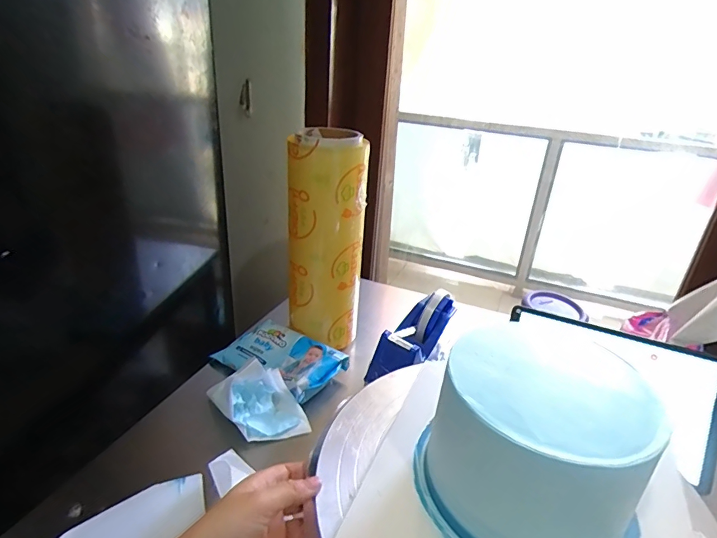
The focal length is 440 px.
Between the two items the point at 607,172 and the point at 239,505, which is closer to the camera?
the point at 239,505

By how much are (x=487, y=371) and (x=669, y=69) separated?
258.2 centimetres

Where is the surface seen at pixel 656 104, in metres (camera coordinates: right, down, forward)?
(1.498, -0.824, 2.197)

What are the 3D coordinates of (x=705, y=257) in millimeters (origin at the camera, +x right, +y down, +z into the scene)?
(612, -20, 772)

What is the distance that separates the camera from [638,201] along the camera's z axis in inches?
87.70

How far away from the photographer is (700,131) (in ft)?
7.059

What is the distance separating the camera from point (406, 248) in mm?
2721

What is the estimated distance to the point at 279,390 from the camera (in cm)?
56.0

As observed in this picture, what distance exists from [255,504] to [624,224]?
2.494m

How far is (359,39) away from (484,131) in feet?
5.577

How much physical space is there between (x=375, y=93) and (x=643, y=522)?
0.787 metres

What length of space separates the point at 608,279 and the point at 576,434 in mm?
2443

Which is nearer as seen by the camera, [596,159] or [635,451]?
[635,451]

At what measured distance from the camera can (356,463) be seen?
333 mm

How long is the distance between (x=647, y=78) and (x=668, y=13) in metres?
0.281

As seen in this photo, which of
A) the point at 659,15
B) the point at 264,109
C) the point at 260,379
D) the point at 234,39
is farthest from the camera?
the point at 659,15

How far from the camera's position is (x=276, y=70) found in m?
0.895

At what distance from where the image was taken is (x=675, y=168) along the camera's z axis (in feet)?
7.078

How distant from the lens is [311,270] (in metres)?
0.611

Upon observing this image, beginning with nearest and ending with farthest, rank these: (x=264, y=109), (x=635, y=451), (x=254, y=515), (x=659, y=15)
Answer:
(x=635, y=451), (x=254, y=515), (x=264, y=109), (x=659, y=15)

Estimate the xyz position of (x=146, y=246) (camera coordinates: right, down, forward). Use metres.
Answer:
(-0.424, -0.045, 0.875)

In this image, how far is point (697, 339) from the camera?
1.652 feet

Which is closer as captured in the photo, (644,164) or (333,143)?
(333,143)
